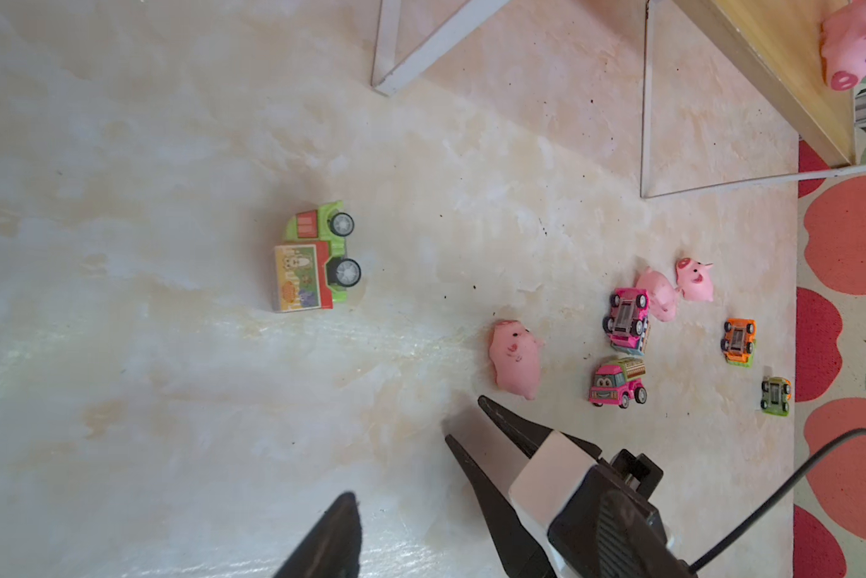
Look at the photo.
**Does the pink pig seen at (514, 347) have to be shifted right or left in the frame to come in line with the gripper?
(A) left
(B) right**
A

**Can you tell me whether moving the gripper 12 in forward would bring its fingertips beyond the pink pig?
(A) No
(B) Yes**
B

**As the camera sees it, how much left or right, up or down, and forward or back does the pink truck seen at (615, 386) need to travel to get to the pink pig seen at (514, 347)?
(A) 3.4 in to the right / 1.5 in up / 2.1 in back
(B) 3.4 in to the left / 1.5 in down / 2.1 in back
(C) 3.4 in to the right / 1.5 in down / 2.1 in back
(D) 3.4 in to the left / 1.5 in up / 2.1 in back**
D

